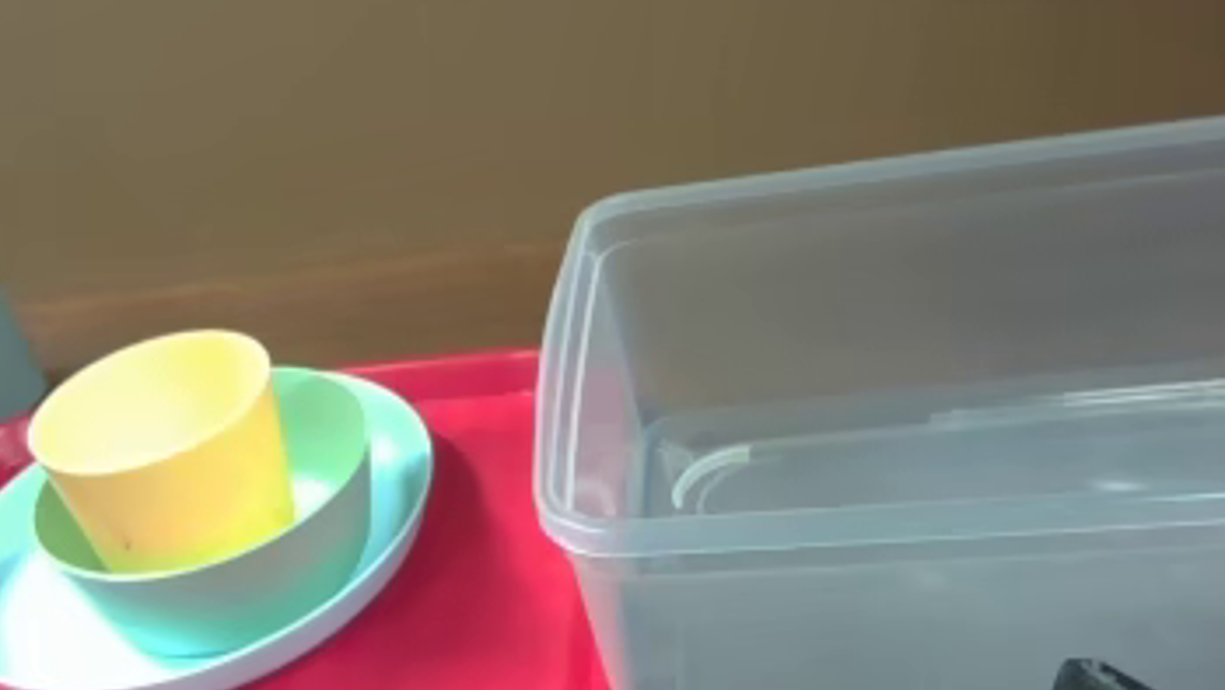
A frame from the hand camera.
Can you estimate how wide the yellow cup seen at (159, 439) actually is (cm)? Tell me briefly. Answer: I'd estimate 6.9 cm.
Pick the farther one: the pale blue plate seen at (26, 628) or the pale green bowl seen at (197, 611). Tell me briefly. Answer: It would be the pale blue plate.
